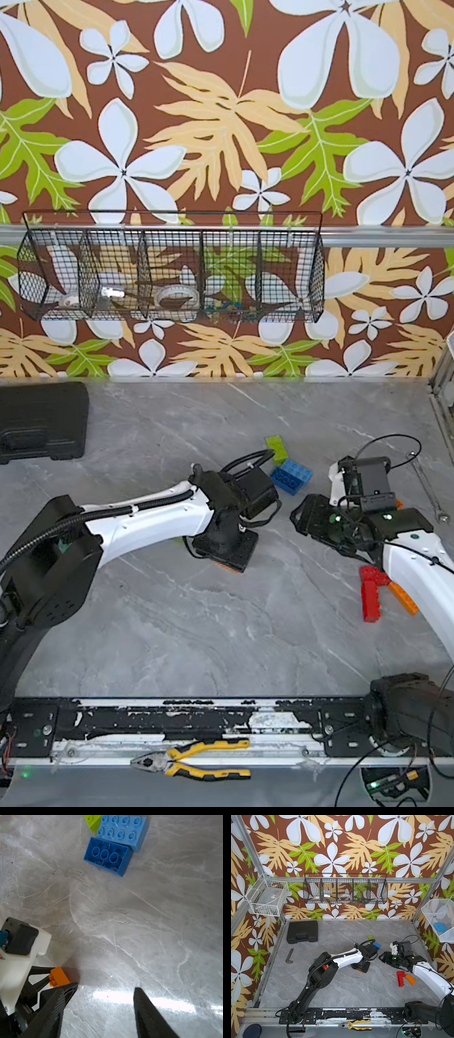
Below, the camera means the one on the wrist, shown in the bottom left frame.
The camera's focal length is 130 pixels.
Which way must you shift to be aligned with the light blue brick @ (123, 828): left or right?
right
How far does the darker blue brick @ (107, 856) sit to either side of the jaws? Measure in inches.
0.6 in to the right
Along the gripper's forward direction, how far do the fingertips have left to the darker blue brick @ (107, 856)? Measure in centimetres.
approx. 13.5 cm
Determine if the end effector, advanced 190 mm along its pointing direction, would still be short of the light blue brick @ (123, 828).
no
